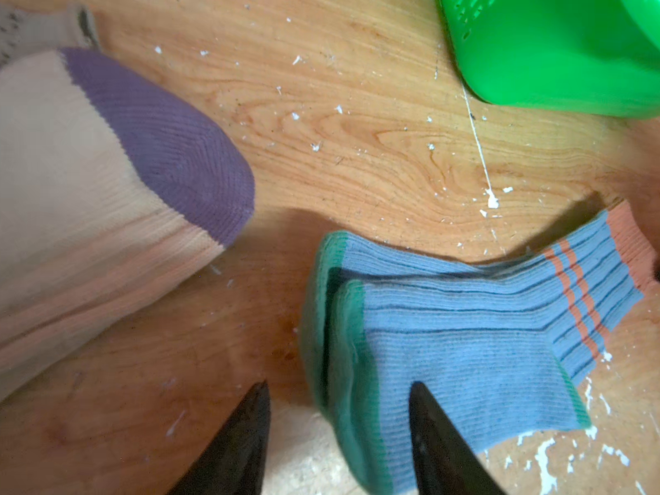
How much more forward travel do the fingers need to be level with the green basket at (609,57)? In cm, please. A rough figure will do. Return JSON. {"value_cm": 10}
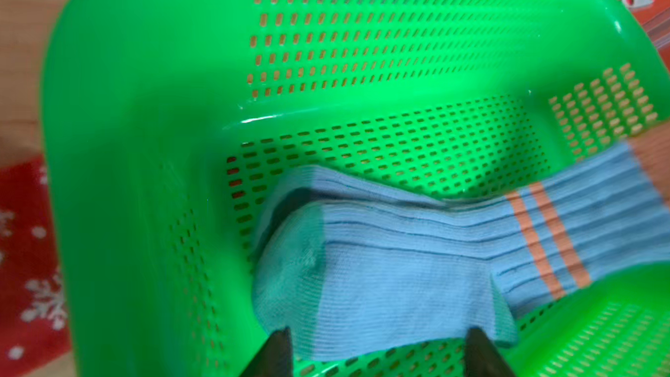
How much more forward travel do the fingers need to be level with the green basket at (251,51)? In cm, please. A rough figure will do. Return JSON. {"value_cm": 10}
